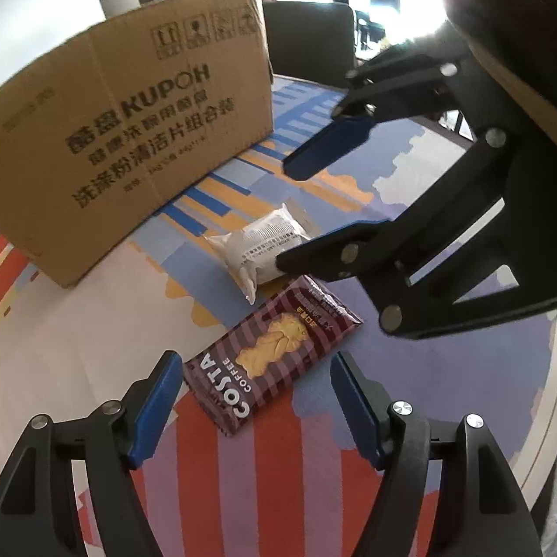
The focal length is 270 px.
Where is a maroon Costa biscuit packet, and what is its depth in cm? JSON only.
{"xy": [272, 356], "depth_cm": 13.2}
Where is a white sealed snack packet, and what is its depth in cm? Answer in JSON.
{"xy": [264, 247], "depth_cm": 14.1}
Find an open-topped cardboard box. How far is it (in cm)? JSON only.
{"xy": [119, 119], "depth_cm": 12.3}
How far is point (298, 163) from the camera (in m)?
0.13
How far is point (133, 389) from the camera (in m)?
0.09
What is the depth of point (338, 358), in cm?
10.6
